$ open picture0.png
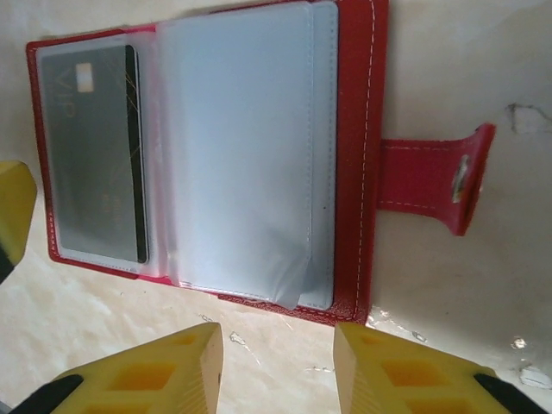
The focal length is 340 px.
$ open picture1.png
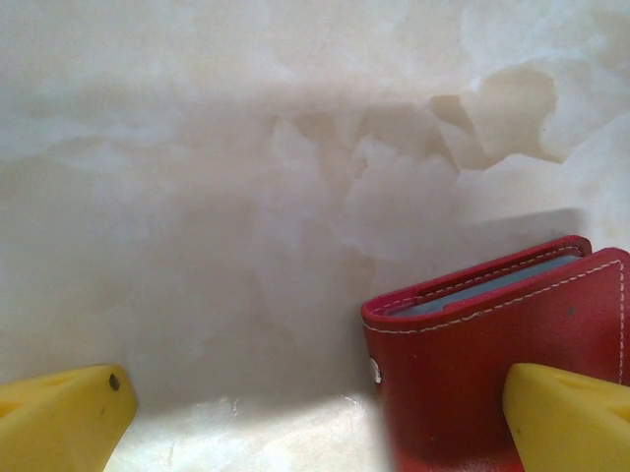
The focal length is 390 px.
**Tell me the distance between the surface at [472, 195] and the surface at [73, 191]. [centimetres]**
about 10.0 cm

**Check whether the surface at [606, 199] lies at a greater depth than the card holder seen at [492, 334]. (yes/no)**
yes

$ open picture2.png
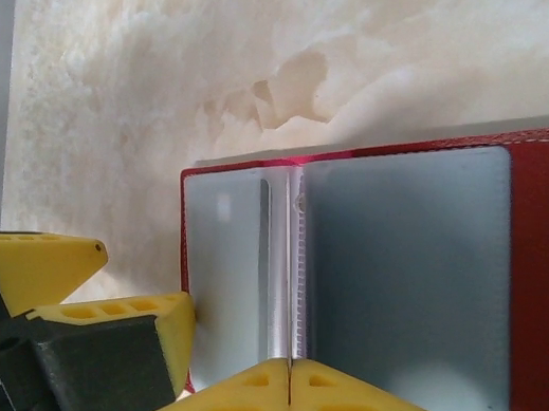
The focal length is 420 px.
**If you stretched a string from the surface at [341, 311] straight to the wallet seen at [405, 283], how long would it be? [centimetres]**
about 2.4 cm

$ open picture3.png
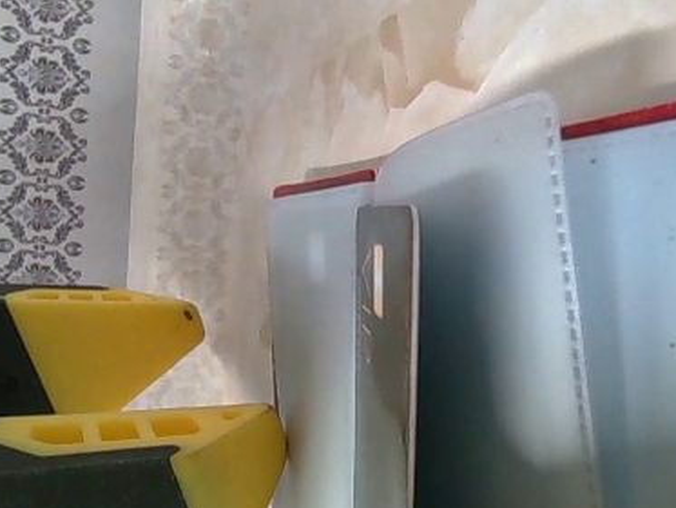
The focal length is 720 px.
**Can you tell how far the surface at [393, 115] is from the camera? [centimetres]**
about 14.8 cm

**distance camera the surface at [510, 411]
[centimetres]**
about 9.2 cm

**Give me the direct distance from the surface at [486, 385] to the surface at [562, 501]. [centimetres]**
about 1.9 cm

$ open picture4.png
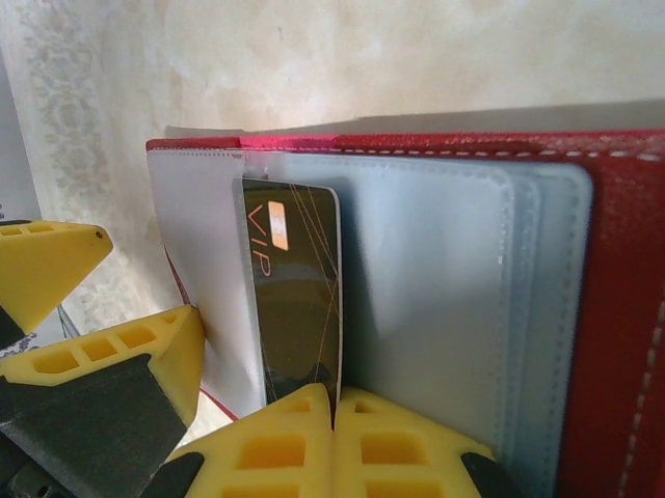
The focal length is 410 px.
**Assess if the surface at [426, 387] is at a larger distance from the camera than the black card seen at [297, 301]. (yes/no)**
no

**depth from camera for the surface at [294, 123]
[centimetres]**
about 9.5 cm

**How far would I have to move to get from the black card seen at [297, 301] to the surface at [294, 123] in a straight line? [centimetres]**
about 4.2 cm

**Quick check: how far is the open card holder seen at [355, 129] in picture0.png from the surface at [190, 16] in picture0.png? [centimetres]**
about 7.4 cm

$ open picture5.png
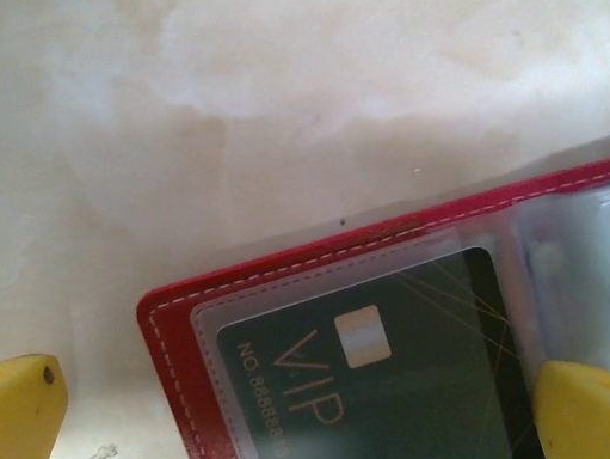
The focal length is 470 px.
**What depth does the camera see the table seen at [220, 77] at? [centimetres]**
about 8.7 cm

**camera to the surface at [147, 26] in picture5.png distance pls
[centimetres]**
about 8.5 cm

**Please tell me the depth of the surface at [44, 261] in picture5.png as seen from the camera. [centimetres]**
about 9.4 cm

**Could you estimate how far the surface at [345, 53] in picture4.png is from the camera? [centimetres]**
about 7.9 cm

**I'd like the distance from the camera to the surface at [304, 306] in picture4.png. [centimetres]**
about 9.7 cm

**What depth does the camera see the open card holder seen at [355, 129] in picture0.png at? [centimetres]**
about 10.2 cm

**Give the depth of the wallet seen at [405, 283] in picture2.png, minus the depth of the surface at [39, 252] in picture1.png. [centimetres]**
2.3 cm

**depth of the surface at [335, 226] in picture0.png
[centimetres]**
about 11.1 cm

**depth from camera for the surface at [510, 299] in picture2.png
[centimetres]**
about 8.9 cm

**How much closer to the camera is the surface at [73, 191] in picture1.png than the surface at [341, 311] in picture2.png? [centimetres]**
3.9 cm

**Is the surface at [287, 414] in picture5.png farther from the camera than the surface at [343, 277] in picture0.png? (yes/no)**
no

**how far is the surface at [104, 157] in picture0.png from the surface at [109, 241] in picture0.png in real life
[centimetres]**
about 3.7 cm

